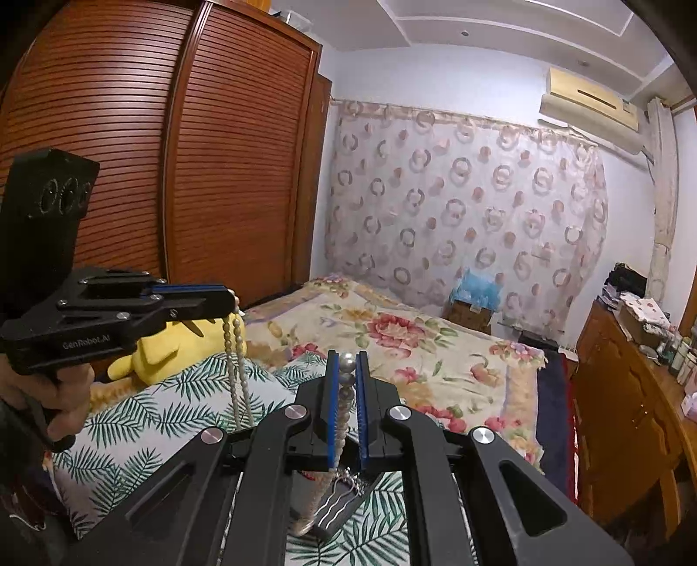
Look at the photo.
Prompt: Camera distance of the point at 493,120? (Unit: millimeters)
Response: around 1429 millimeters

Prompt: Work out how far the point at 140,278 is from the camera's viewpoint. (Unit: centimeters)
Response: around 14.7 centimeters

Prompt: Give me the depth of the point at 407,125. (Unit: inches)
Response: around 68.9 inches

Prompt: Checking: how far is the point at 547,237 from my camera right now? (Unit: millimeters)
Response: around 1488 millimeters

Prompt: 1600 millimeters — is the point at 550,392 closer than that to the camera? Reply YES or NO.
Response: YES

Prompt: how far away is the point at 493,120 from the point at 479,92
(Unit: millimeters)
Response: around 257 millimeters

